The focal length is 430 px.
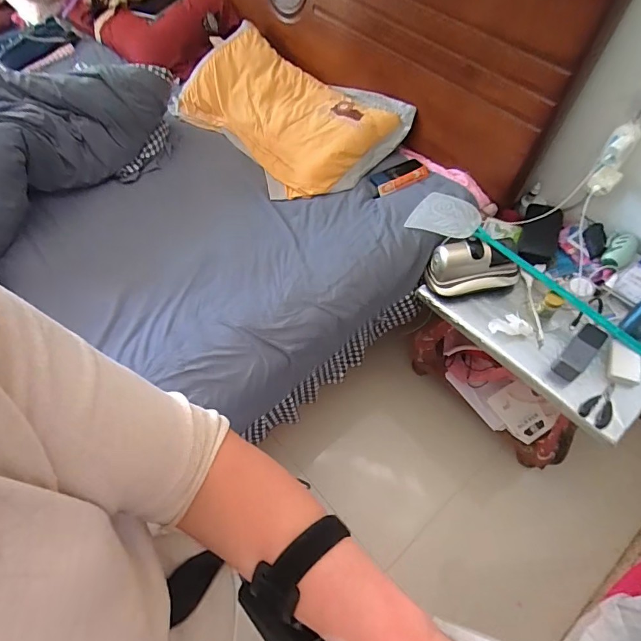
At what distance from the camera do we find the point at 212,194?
50.03 inches

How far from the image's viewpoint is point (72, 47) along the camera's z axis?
1629mm

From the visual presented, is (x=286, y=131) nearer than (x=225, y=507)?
No

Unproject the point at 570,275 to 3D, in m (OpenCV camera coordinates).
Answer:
(0.611, -0.109, 1.043)

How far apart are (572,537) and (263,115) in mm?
1706

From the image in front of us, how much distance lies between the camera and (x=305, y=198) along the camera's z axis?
3.755ft

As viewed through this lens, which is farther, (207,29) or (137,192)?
(207,29)

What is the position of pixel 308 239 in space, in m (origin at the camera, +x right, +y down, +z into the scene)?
(-0.032, -0.212, 1.119)

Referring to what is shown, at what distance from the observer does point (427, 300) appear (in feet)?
3.539

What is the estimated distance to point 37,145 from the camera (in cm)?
114.7

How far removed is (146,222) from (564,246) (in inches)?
45.21

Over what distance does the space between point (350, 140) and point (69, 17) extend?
4.488 feet

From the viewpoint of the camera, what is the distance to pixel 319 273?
41.57 inches

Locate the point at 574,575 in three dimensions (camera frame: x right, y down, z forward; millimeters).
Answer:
(830, 833, 1375)

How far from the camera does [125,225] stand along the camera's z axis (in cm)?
124.4

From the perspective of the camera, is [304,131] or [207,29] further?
[207,29]

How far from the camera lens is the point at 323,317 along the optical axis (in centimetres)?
98.6

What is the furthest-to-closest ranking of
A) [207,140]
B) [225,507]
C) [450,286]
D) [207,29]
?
[207,29], [207,140], [450,286], [225,507]

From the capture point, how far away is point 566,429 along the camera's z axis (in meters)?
1.036

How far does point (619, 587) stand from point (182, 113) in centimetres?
178.6

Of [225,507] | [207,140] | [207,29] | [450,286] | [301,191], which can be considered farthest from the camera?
[207,29]

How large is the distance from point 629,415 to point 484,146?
74.0cm

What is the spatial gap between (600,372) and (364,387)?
835mm
